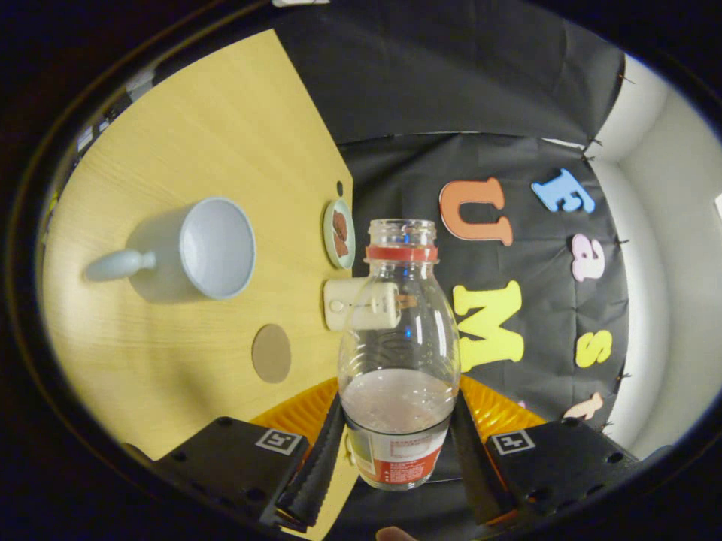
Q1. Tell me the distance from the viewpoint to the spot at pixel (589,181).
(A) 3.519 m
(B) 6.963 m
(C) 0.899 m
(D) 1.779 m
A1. C

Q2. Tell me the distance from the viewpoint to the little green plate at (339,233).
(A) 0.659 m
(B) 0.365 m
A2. A

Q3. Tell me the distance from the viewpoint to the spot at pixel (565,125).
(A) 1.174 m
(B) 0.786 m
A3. B

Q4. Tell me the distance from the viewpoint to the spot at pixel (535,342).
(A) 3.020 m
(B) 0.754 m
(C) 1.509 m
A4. B

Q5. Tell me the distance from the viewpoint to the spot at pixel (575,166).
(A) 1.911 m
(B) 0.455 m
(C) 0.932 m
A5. C

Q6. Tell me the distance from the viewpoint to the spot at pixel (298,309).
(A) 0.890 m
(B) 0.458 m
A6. B

